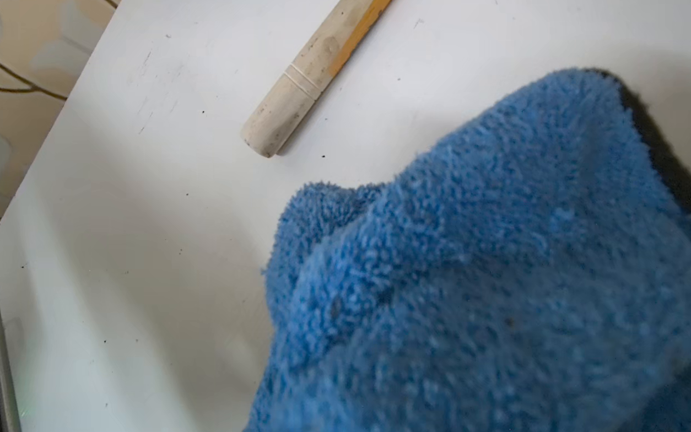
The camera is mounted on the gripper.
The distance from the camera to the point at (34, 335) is 35.3 cm.
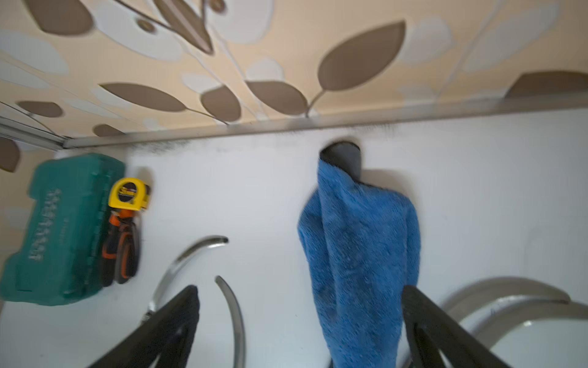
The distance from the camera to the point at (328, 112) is 33.2 cm.
